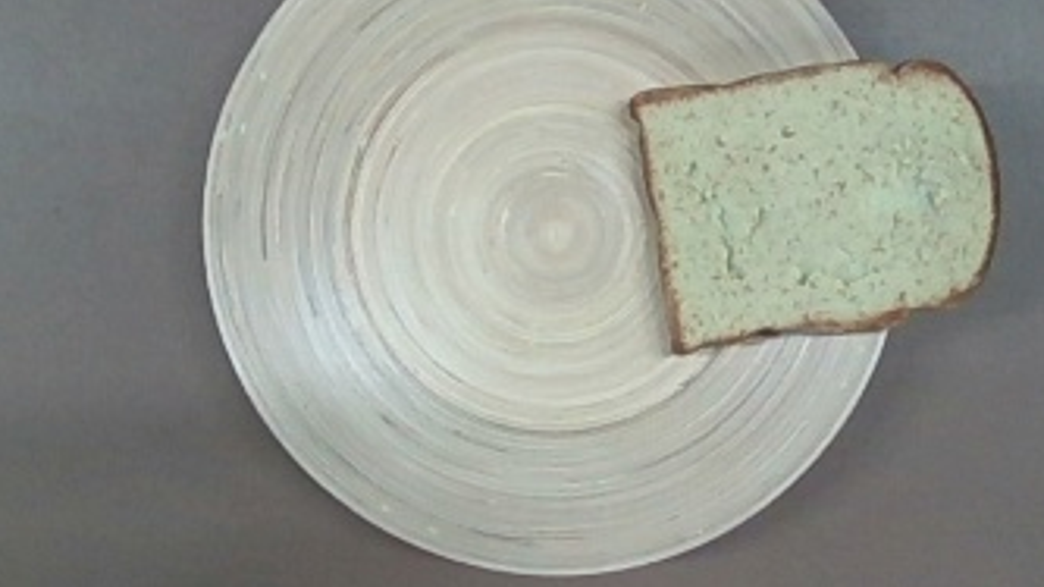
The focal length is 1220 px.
Question: What is the position of the bread expressed in the camera frame? Axes: x right, y down, z forward. Answer in mm.
Answer: [115, -37, 500]

